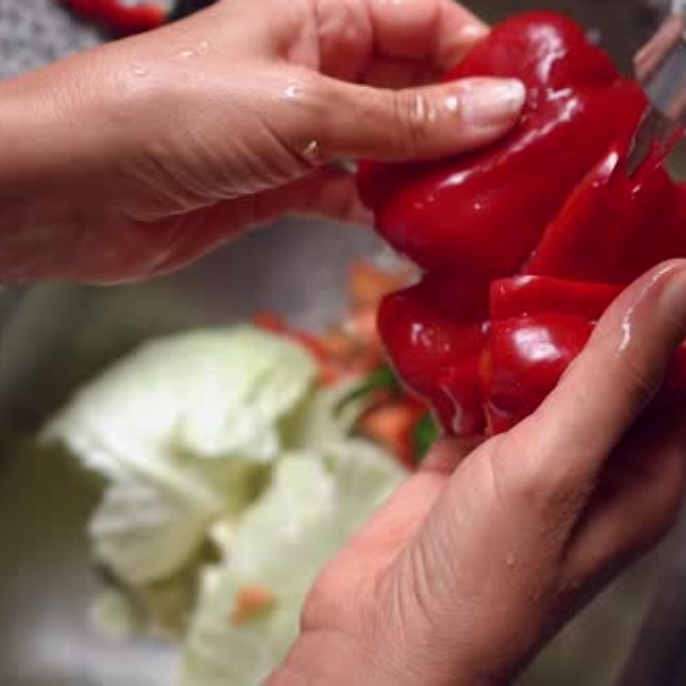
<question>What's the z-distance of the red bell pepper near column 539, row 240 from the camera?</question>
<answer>About 13.6 inches</answer>
